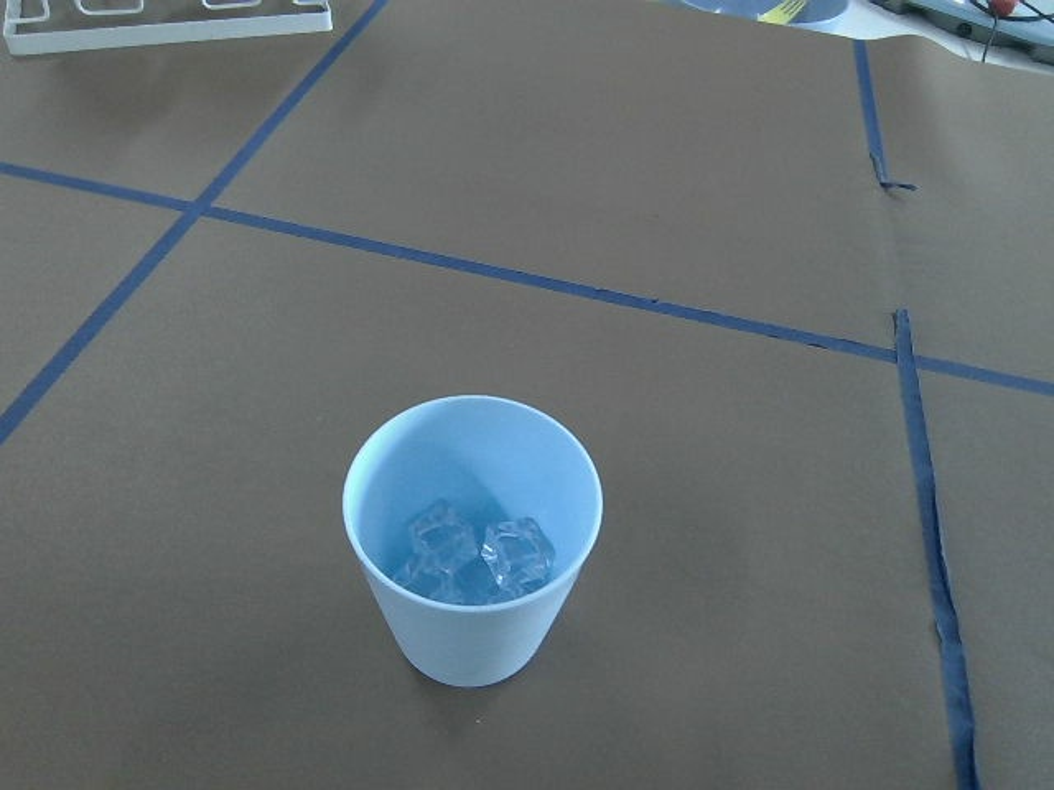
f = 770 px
The breadth of the cup is about 74 mm.
The distance between the lens and the cup is 266 mm.
